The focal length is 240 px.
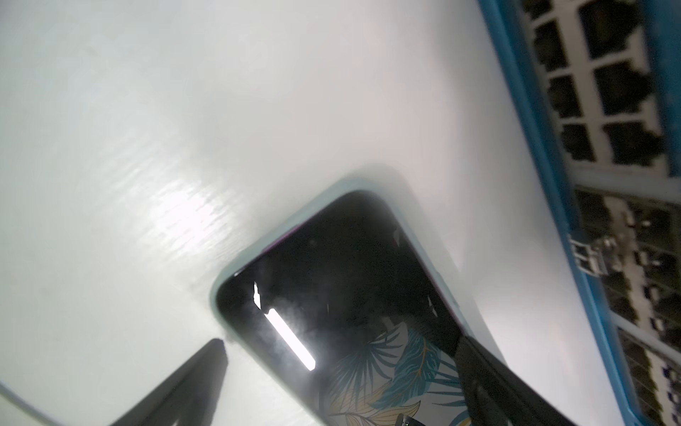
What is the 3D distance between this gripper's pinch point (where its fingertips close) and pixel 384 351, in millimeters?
20

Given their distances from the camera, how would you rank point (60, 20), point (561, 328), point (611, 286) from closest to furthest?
point (60, 20) < point (611, 286) < point (561, 328)

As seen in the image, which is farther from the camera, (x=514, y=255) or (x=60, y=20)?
(x=514, y=255)

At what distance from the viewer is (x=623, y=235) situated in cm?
7.6

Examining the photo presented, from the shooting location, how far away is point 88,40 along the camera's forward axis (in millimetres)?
70

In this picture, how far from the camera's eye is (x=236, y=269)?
91 millimetres

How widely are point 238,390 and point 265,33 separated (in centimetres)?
13.0

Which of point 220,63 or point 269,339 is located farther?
point 269,339

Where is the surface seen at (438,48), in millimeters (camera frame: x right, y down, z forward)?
(32, -50, 77)

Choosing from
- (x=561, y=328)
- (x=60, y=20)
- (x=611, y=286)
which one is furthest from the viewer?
(x=561, y=328)

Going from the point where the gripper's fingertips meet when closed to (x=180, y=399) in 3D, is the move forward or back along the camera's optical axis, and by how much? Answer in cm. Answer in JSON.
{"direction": "back", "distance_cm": 2.6}

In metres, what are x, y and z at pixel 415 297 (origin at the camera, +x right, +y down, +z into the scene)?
(0.030, 0.032, 0.096)

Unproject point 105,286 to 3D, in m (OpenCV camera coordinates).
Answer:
(-0.089, 0.026, 0.090)

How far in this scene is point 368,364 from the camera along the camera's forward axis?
101mm

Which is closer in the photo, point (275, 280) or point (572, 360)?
point (275, 280)

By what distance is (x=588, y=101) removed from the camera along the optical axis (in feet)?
0.210

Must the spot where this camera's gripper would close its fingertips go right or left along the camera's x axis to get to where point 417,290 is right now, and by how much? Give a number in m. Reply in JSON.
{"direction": "right", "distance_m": 0.031}

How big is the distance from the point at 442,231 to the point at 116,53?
12.2 cm

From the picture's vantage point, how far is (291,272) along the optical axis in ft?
0.295

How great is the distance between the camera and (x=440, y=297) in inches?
3.89

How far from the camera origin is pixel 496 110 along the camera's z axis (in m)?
0.084

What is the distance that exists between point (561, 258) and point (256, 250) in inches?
5.01

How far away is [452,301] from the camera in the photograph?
102mm

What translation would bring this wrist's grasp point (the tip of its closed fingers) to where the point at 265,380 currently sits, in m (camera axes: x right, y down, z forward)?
(-0.033, 0.019, 0.009)

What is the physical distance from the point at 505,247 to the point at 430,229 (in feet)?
0.111

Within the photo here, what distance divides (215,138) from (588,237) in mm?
133
